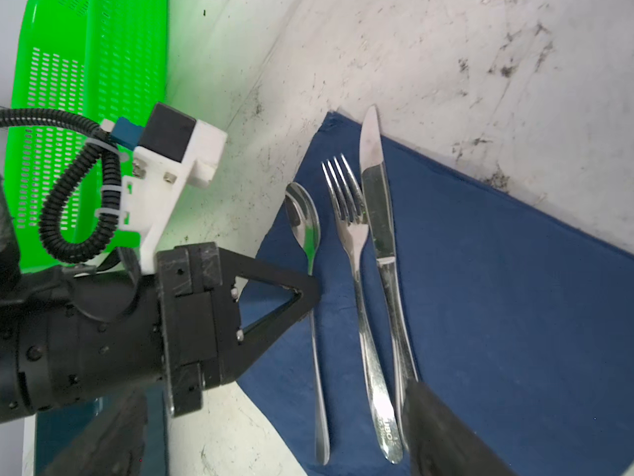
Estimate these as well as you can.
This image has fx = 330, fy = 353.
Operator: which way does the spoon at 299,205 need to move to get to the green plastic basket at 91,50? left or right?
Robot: left
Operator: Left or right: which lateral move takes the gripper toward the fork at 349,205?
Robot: right
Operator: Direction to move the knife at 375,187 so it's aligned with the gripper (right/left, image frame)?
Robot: left
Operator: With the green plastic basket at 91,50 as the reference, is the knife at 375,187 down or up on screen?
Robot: down
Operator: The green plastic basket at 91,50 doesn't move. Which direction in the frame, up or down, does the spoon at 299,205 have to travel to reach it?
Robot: up
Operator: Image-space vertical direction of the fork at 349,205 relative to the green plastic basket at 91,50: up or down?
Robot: down
